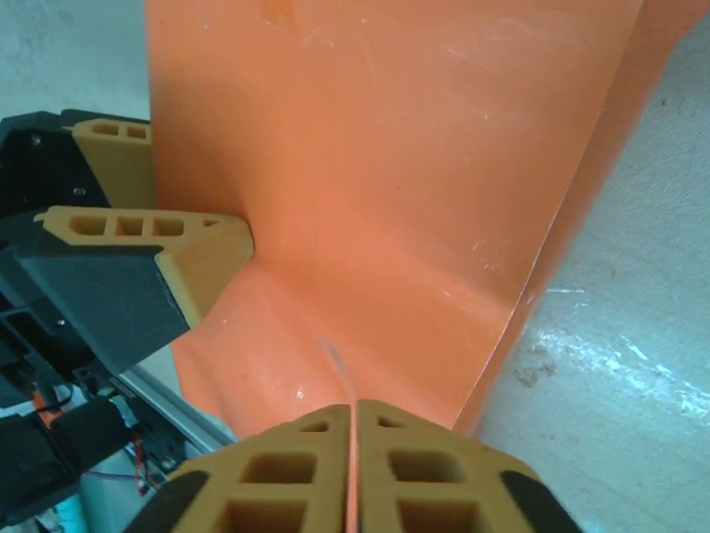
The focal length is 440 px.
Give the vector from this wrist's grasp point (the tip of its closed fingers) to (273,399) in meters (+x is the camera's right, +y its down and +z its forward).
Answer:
(-0.035, 0.025, 0.096)

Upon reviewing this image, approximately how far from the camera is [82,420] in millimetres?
424

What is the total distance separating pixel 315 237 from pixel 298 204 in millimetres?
12

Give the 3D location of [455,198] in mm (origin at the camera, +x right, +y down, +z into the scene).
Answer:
(29, -18, 122)

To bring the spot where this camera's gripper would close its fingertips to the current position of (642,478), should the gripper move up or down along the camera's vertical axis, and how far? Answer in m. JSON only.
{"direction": "down", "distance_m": 0.051}

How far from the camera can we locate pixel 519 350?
0.186 meters

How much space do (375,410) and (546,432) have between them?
0.139 meters

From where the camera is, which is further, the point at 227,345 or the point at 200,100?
the point at 227,345

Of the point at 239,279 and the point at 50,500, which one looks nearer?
the point at 239,279

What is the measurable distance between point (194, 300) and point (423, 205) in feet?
0.269

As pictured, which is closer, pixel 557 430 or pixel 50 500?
pixel 557 430

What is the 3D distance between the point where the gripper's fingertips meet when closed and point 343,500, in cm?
3.3

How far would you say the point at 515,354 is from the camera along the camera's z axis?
187 millimetres

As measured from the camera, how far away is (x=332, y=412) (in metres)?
0.085

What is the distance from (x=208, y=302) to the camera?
0.504 ft

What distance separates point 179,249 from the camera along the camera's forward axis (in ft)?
0.449

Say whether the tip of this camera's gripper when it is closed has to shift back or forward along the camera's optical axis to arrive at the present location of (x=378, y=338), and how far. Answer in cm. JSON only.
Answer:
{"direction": "forward", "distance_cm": 5.4}

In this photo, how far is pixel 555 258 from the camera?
0.534ft

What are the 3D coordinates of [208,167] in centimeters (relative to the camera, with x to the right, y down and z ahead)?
(-5.5, -3.7, 16.5)

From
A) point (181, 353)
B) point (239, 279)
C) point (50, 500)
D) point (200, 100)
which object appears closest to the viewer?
point (200, 100)

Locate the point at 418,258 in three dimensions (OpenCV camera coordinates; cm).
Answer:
(2.0, -0.2, 13.2)

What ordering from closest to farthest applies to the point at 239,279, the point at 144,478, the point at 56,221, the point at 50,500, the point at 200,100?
the point at 56,221 < the point at 200,100 < the point at 239,279 < the point at 50,500 < the point at 144,478

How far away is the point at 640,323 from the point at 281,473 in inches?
5.57

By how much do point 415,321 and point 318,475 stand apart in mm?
80

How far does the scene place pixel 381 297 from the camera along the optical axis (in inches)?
5.60

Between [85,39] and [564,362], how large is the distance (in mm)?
363

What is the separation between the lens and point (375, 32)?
12.1 centimetres
